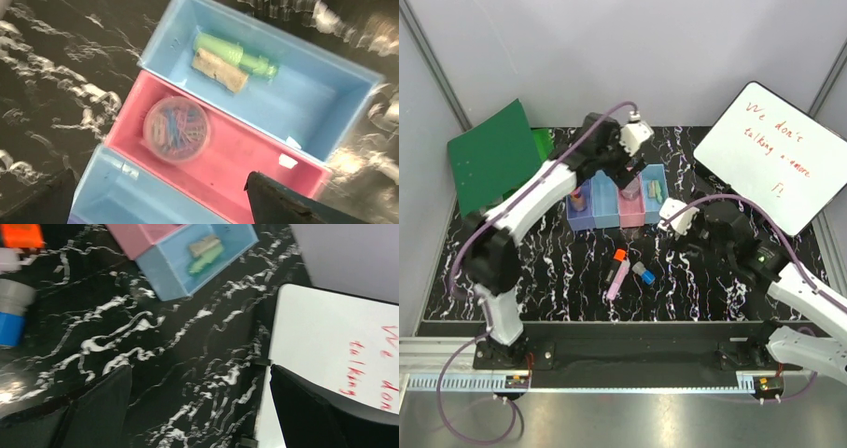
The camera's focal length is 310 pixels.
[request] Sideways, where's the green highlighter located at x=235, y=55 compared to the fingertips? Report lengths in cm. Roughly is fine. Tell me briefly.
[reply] Close to 7 cm to the right.
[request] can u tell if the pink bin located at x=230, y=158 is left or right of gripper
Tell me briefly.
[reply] Right for the pink bin located at x=230, y=158.
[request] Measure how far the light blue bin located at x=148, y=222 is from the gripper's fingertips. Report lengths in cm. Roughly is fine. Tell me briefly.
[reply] 20 cm.
